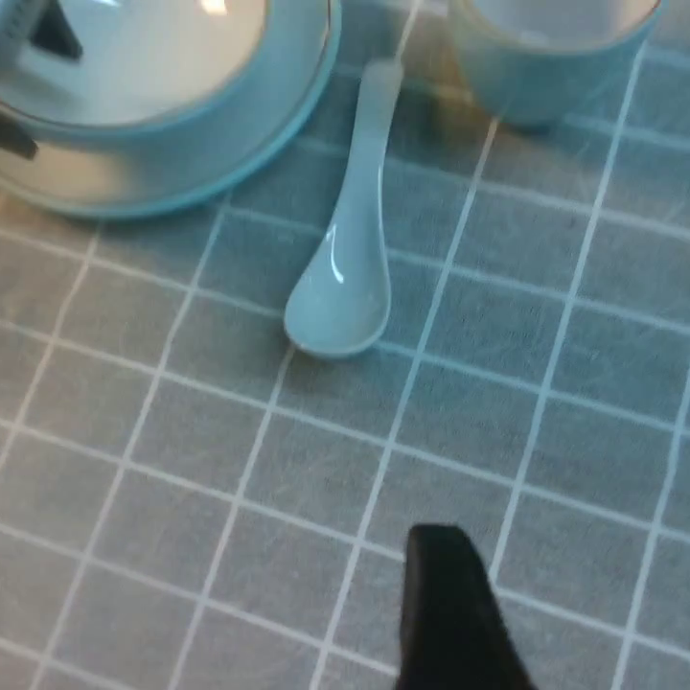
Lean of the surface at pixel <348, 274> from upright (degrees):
78 degrees
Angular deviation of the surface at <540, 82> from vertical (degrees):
11 degrees
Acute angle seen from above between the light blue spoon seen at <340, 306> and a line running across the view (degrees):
74 degrees
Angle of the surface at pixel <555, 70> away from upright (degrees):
10 degrees
